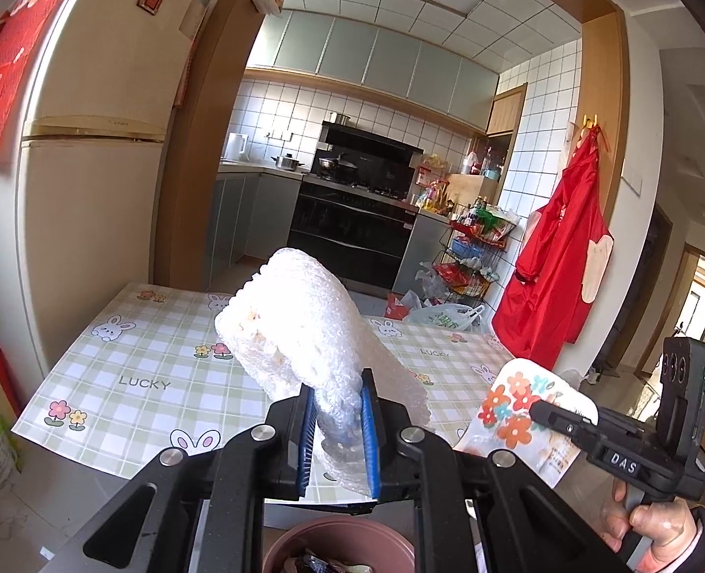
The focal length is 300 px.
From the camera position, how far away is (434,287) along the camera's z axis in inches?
78.02

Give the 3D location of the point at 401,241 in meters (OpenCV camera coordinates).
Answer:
(0.391, -0.361, 2.379)

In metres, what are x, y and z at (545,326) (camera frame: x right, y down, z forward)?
(0.740, 0.145, 0.977)

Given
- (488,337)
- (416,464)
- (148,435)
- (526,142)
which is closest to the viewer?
(416,464)

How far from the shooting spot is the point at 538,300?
0.997m

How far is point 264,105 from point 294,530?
9.959 ft

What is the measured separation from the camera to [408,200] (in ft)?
8.835

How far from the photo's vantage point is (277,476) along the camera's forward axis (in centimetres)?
6.2

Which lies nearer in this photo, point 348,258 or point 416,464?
point 416,464

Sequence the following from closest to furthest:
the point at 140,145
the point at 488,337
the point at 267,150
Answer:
the point at 140,145
the point at 488,337
the point at 267,150

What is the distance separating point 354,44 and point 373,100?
572 mm

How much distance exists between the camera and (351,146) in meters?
2.491

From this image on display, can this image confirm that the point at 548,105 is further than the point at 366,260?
No

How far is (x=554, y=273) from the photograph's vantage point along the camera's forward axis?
95.9 centimetres

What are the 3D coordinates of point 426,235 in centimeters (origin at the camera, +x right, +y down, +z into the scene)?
(58.6, -39.8, 230.9)

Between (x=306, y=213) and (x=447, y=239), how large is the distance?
1124 millimetres

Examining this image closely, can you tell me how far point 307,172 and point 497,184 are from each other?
5.245ft

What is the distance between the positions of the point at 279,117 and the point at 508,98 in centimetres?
205.0

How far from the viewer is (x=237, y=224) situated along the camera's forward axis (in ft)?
6.245

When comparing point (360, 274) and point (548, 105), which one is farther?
point (360, 274)

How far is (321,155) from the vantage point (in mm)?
2509

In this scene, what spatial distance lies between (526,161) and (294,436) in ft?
7.093

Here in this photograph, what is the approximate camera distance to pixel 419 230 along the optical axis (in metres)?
2.305
